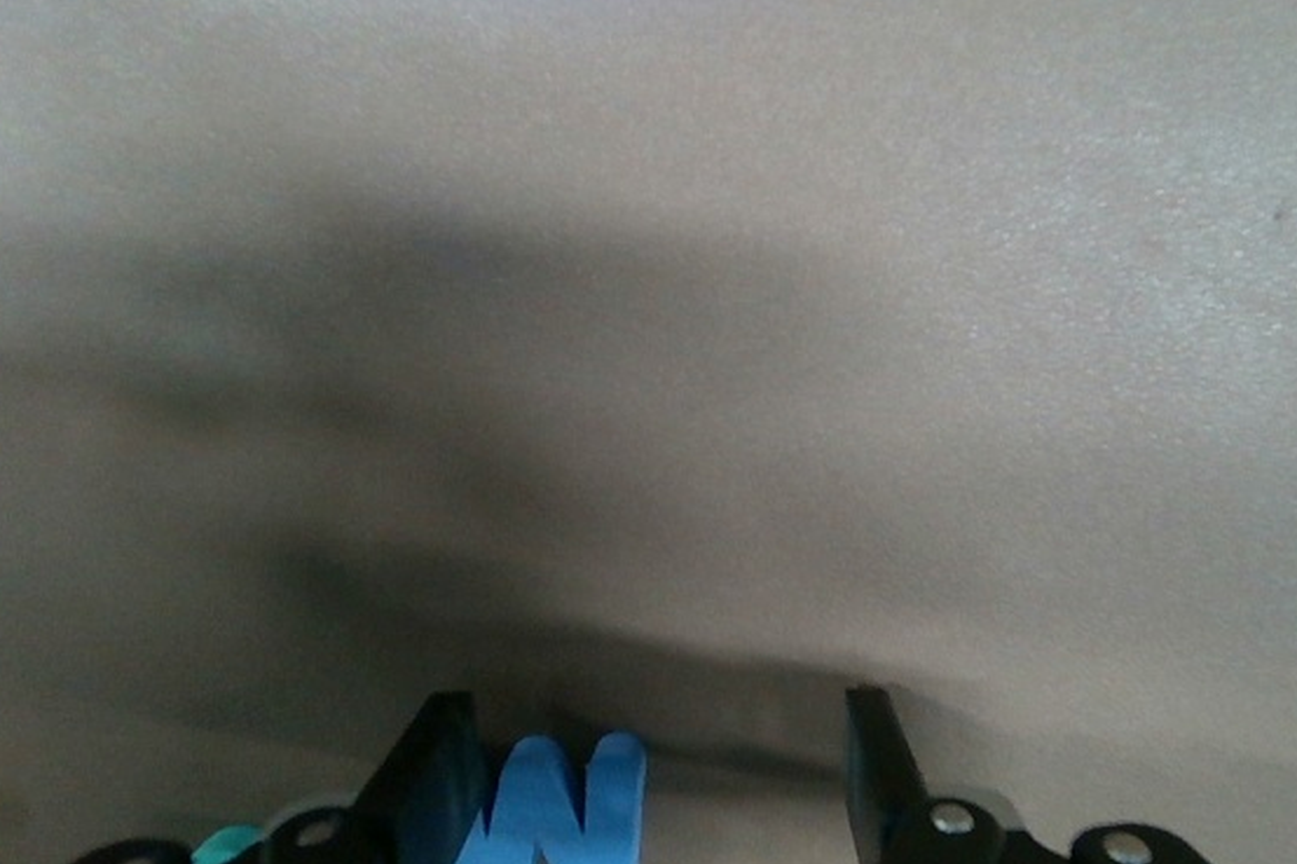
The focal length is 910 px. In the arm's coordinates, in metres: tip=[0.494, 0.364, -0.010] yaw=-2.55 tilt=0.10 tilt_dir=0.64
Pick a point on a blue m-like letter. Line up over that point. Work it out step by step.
Blue m-like letter: at (581, 825)
Where the gripper would land: (659, 724)
Gap right in the picture ≈ -0.011 m
Gap up in the picture ≈ -0.011 m
Picture right, in the arm's axes = (cos(yaw), sin(yaw)) = (cos(-2.55), sin(-2.55)) = (-0.830, -0.558)
Picture up, in the arm's axes = (-sin(yaw), cos(yaw)) = (0.558, -0.830)
Move = gap right * picture right + gap up * picture up = -0.011 * (-0.830, -0.558) + (-0.011) * (0.558, -0.830) = (0.003, 0.015) m
Goal = tip + move = (0.494, 0.364) + (0.003, 0.015) = (0.497, 0.379) m
Length of the move = sqrt(0.003^2 + 0.015^2) = 0.015 m
Lined up already (within 0.02 m)? 0.015 < 0.02, so yes
